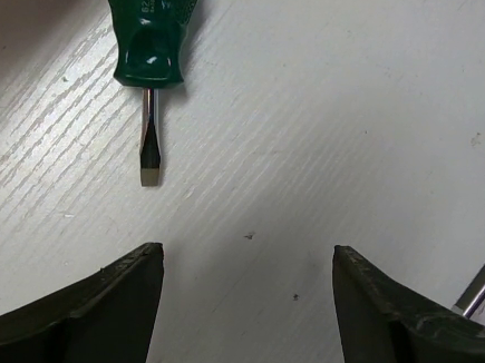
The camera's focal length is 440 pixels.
When adding a border on one side to centre the thin metal shaft at (149, 128), which side is left without a border, left or right?
Right
Suppose the thin metal shaft at (149, 128) gets flicked horizontally so it crosses the whole picture before leaving. Does it go left or right?
Right
